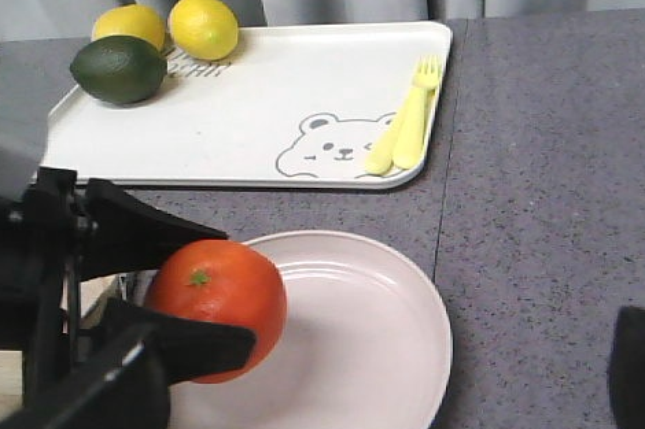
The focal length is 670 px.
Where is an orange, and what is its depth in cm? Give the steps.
Location: (216, 307)
Endpoints: (184, 246), (261, 362)
Span in pixels = √((261 − 184)² + (362 − 246)²) = 139 px
Physical span ≈ 7.0 cm
Distance from the camera = focal length × physical span / span in pixels = 670 × 7.0 / 139 = 33.7 cm
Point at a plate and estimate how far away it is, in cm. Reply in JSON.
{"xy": [346, 415], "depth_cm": 36.8}
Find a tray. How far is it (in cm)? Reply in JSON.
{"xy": [264, 102], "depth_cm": 64.2}
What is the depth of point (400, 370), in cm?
38.2
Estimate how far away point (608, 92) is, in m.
0.584
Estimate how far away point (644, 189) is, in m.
0.481
